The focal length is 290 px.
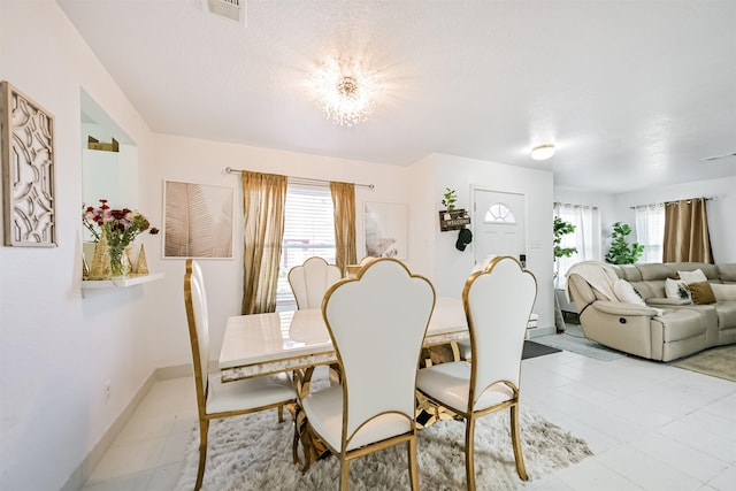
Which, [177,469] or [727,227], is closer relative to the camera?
[177,469]

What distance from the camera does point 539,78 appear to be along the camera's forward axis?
1.99 metres

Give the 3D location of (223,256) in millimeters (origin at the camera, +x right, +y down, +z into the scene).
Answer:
(-1550, 124, 3102)

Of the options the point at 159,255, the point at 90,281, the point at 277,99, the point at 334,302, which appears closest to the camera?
the point at 334,302

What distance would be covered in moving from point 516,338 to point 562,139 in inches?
104

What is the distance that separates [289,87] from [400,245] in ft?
7.95

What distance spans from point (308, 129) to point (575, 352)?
13.3 feet

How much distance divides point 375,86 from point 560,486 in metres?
2.63

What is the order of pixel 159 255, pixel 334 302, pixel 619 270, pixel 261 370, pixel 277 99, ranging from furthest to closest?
pixel 619 270
pixel 159 255
pixel 277 99
pixel 261 370
pixel 334 302

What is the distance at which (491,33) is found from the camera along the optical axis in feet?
5.13

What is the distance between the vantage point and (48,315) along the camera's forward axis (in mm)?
1271

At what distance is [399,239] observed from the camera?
3.96 m

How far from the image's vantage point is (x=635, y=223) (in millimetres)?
5777

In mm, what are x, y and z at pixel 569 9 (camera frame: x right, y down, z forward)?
(980, -1144, 1401)

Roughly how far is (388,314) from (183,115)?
2.61 metres

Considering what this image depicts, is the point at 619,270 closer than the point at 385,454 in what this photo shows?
No

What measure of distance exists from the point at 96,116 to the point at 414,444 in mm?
2748

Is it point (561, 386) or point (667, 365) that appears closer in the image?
point (561, 386)

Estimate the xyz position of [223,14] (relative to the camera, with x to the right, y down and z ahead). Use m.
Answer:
(-0.71, -1.14, 1.42)

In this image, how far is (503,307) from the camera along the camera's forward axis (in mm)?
1395

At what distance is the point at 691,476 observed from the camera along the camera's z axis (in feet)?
5.07

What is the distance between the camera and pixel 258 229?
3172 millimetres

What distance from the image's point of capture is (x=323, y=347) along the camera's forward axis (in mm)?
1385
